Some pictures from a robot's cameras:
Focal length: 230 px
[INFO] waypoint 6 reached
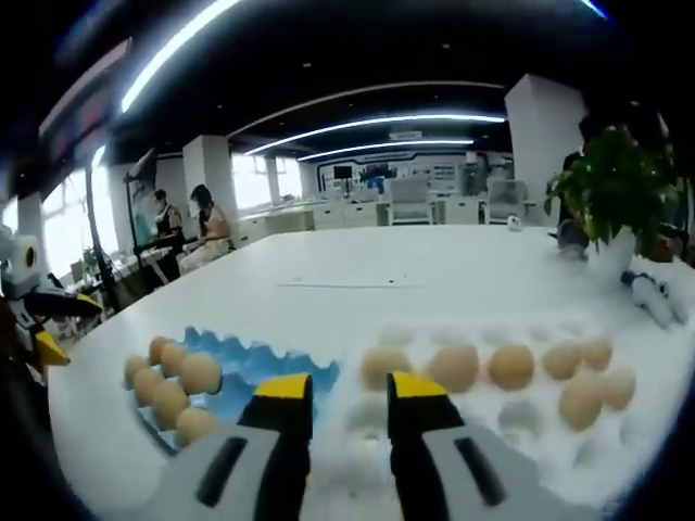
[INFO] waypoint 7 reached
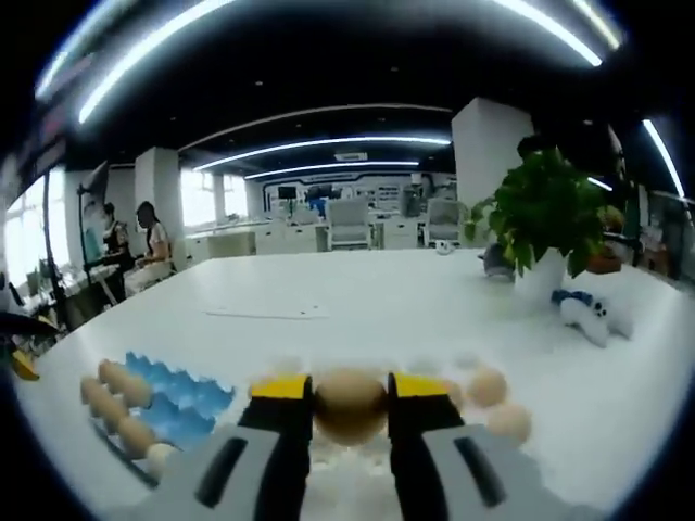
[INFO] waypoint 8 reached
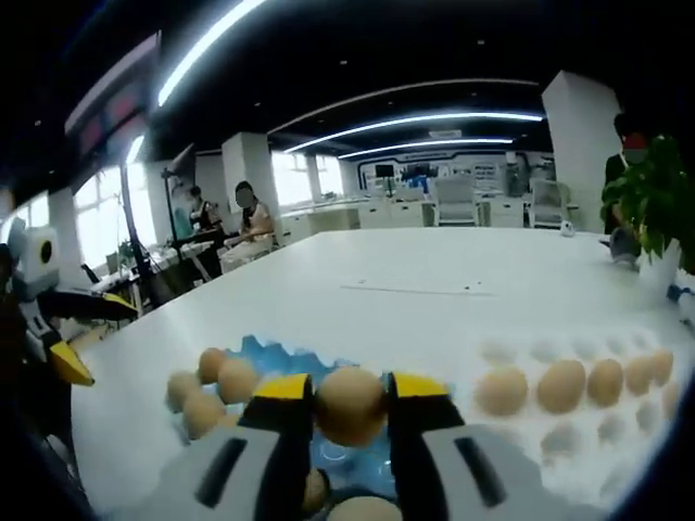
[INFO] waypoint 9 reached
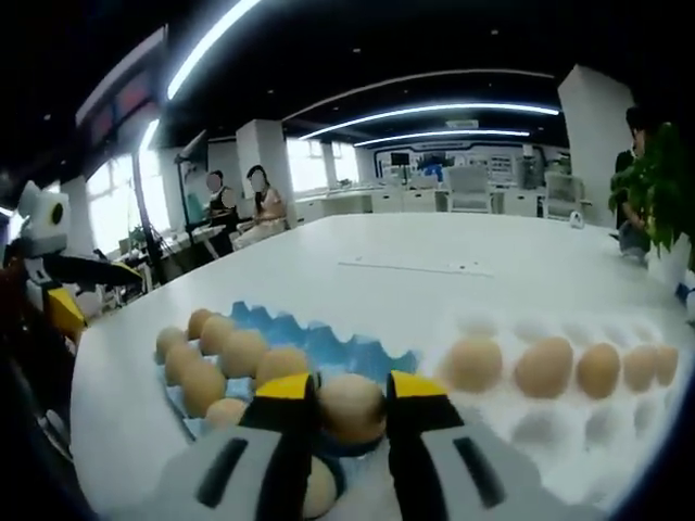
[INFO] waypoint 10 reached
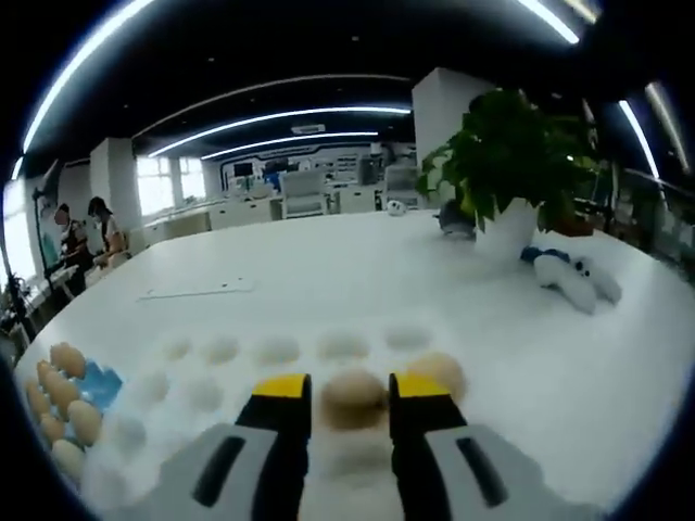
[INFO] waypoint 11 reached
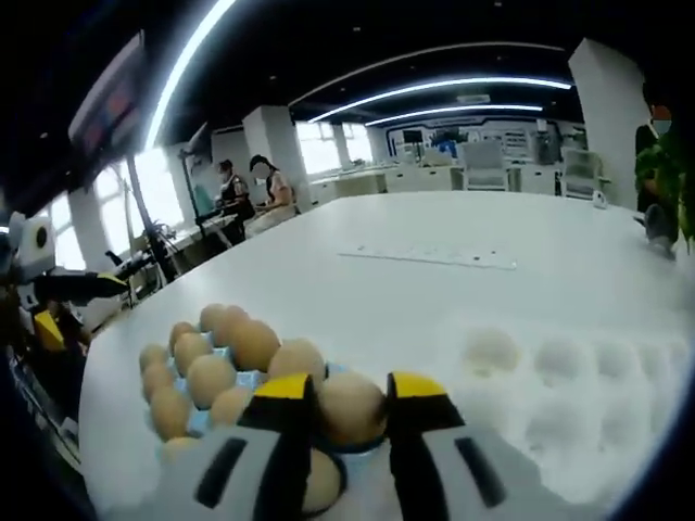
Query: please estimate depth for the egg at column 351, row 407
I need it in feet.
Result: 0.3 feet.
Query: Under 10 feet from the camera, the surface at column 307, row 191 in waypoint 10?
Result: Yes.
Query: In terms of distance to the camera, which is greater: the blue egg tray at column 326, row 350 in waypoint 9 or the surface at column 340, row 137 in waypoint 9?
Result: The surface at column 340, row 137 in waypoint 9.
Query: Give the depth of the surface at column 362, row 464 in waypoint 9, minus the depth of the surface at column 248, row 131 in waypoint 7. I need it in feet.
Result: -11.4 feet.
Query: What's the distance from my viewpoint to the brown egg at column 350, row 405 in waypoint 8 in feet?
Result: 0.3 feet.
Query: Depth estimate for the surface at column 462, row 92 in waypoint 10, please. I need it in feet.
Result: 6.7 feet.
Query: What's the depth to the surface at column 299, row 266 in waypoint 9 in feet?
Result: 1.5 feet.
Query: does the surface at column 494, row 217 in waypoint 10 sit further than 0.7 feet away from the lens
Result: Yes.
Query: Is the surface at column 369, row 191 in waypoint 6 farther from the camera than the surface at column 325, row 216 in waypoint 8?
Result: No.
